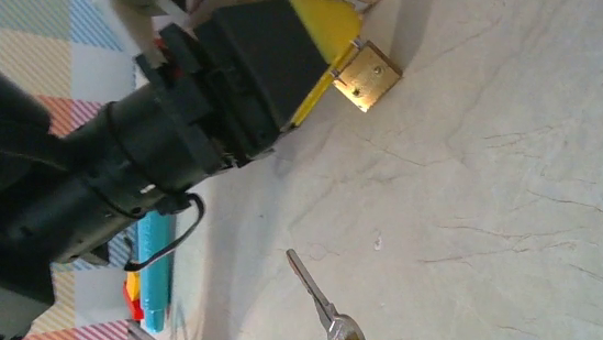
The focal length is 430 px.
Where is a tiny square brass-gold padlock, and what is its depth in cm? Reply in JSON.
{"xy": [368, 75], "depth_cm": 23.1}
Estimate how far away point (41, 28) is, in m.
0.626
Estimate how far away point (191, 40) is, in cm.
19.3
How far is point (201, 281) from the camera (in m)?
0.457
